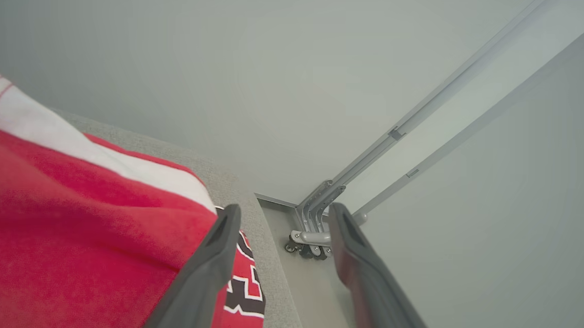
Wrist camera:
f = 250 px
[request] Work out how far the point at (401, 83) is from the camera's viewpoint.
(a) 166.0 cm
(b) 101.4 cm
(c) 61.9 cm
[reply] c
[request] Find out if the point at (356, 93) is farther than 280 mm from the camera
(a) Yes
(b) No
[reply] a
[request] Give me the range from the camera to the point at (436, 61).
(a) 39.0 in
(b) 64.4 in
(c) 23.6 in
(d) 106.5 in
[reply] c
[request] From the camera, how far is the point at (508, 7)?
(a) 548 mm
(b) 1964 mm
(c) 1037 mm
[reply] a
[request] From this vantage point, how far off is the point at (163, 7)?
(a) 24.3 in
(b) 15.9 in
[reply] b
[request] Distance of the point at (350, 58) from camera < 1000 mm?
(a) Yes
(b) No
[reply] a
